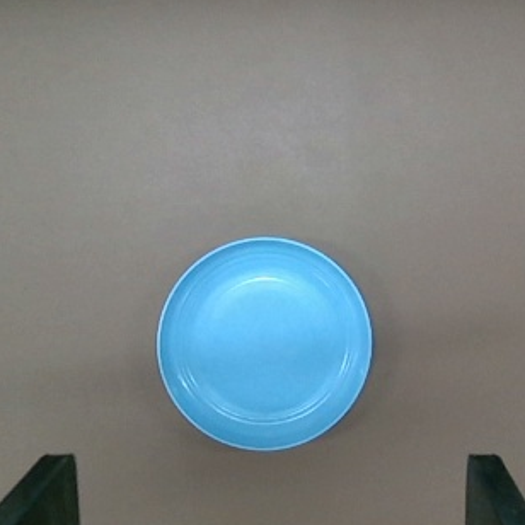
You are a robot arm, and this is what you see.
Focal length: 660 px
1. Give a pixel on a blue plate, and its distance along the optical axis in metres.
(x=263, y=341), 0.629m
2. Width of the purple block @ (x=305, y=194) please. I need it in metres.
I can't tell, because I don't see any purple block.
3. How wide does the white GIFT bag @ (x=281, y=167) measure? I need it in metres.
I can't find the white GIFT bag in this picture.
